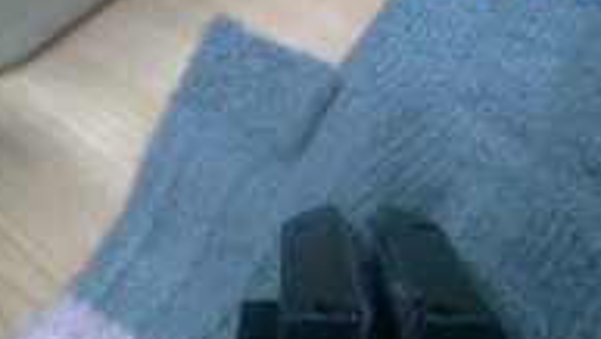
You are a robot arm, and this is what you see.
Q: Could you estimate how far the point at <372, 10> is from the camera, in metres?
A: Maybe 0.254 m.
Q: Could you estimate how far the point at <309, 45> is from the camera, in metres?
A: Maybe 0.247 m.
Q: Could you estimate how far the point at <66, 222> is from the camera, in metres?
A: Maybe 0.211 m.
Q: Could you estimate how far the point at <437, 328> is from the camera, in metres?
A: Maybe 0.068 m.
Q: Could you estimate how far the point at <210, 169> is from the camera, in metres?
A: Maybe 0.125 m.
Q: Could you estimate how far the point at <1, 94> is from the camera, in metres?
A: Maybe 0.247 m.
